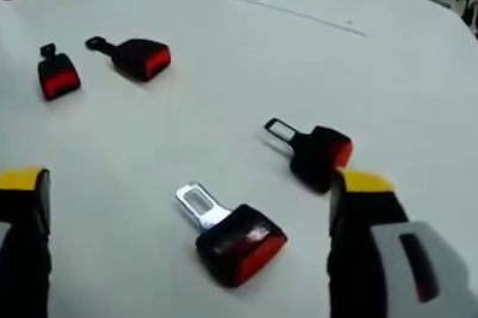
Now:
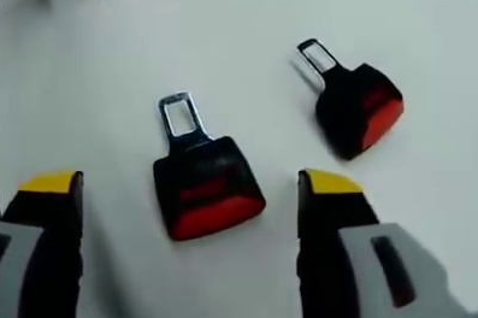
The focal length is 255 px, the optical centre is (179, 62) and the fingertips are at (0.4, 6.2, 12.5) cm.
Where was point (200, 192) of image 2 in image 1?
[241, 245]
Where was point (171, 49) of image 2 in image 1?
[162, 148]
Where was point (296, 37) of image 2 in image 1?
[258, 119]
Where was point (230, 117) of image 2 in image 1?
[232, 190]
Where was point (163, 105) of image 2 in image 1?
[179, 195]
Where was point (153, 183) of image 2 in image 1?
[198, 255]
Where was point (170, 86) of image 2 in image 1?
[177, 177]
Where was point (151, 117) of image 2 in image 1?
[172, 208]
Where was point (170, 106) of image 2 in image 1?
[185, 194]
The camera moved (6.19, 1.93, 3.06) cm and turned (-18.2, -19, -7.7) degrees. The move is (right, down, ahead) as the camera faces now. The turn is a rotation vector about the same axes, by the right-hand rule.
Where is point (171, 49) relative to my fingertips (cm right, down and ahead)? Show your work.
In image 1: (162, 148)
Lens distortion: small
Without the rotation = (162, 148) rotated by (18.2, 19, 7.7) degrees = (241, 67)
Disparity in x = 241 − 171 = 70 px
Pixels from centre = 241 − 179 = 62 px
Depth = (focal length × move right − pixels from centre × move ahead) / disparity = (255 × 6.19 − 62 × 3.06) / 70 = (1578.45 − 189.72) / 70 = 1388.73 / 70 = 19.8 cm
Right of the camera = (x − centre x) × depth / focal length = (171 − 179) × 19.8 / 255 = -0.6 cm
Down from the camera = (y − centre y) × depth / focal length = (49 − 62) × 19.8 / 255 = -1.0 cm
From the fingertips = (right, down, depth) − fingertips = (-0.6, -1.0, 19.8) − (0.4, 6.2, 12.5) = (-1.0, -7.2, 7.3) cm
Would the fingertips close on that exact spot? no
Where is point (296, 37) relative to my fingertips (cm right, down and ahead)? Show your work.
In image 1: (258, 119)
Lens distortion: too large to triangulate
Depth by eye ≈ 18.7 cm
Right of the camera ≈ 9.3 cm
Down from the camera ≈ -2.0 cm
From the fingertips = (right, down, depth) − fingertips = (9.3, -2.0, 18.7) − (0.4, 6.2, 12.5) = (8.9, -8.2, 6.2) cm
Would the fingertips close on that exact spot? no
